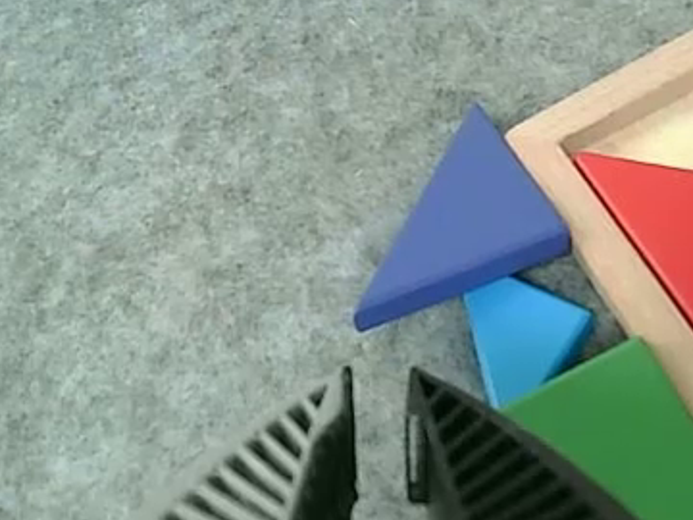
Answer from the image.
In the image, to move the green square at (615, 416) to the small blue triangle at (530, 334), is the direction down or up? up
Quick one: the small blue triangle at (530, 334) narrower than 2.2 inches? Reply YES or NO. YES
